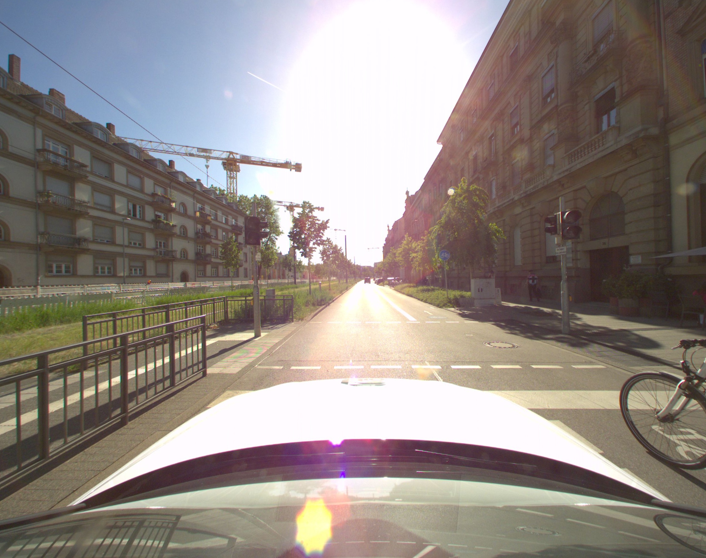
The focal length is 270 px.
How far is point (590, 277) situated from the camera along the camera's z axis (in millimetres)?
12636

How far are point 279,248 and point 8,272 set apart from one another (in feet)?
168

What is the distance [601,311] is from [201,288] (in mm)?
26116

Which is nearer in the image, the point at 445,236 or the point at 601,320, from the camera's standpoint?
the point at 601,320

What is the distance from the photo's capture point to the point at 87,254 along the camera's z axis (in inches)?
980

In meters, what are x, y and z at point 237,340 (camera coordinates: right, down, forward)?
(-2.91, 1.54, 6.81)

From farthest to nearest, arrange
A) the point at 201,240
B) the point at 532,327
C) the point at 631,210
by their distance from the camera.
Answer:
the point at 201,240 > the point at 631,210 > the point at 532,327

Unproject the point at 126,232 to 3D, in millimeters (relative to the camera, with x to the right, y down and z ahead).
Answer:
(-23974, -4857, 28816)

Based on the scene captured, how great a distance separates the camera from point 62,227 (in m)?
23.1

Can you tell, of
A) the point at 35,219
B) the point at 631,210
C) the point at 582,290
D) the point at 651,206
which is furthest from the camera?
the point at 35,219

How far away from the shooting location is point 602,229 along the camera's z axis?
11.8 meters

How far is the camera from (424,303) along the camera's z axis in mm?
16724

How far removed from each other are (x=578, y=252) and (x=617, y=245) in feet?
5.99

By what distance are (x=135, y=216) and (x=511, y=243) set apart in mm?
37563

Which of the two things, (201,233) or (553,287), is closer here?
(553,287)

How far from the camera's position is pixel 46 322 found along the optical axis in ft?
34.7

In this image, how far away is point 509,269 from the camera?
19.1m

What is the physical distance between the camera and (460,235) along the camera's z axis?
14209 millimetres

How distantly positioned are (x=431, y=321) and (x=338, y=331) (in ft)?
11.9

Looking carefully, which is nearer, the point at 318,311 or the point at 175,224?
the point at 318,311

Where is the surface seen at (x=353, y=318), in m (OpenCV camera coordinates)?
(0.05, 1.52, 10.39)

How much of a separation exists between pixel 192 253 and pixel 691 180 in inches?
1824

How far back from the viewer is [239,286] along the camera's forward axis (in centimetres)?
3041
